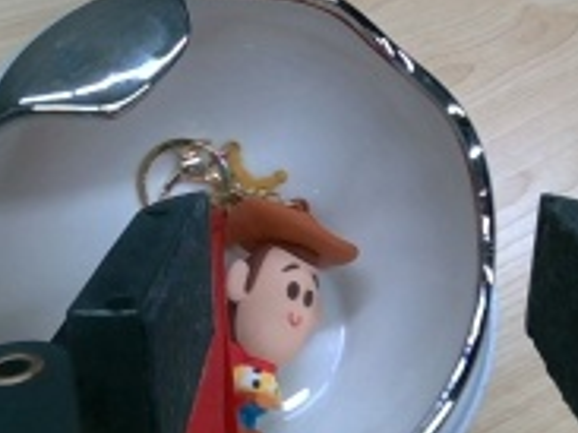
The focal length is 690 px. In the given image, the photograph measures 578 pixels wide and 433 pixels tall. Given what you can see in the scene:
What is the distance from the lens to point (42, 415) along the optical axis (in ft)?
0.201

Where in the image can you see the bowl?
[459,146]

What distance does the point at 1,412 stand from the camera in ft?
0.203

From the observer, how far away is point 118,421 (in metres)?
0.075

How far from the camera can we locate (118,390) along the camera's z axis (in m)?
0.074

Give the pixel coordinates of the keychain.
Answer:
(276,304)
